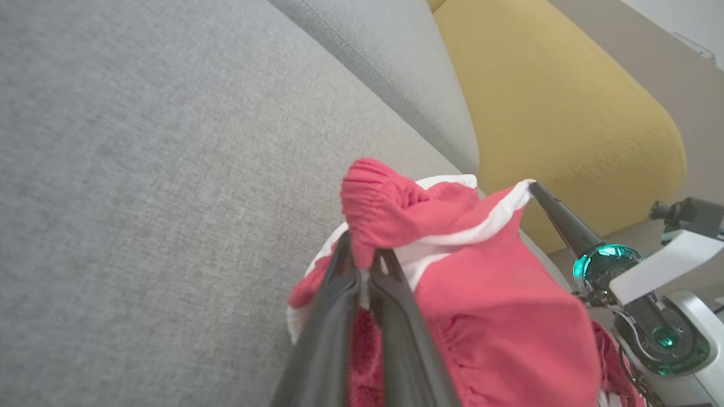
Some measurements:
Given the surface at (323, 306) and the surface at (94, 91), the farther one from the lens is the surface at (94, 91).
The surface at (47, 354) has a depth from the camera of 6 cm.
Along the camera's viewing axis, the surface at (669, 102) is 75 cm out.
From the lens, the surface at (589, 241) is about 25 cm away.
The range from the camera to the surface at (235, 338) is 9 cm.
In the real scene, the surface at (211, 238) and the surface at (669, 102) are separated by 113 cm, point to point.
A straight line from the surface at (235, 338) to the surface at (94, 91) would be 10 cm long.
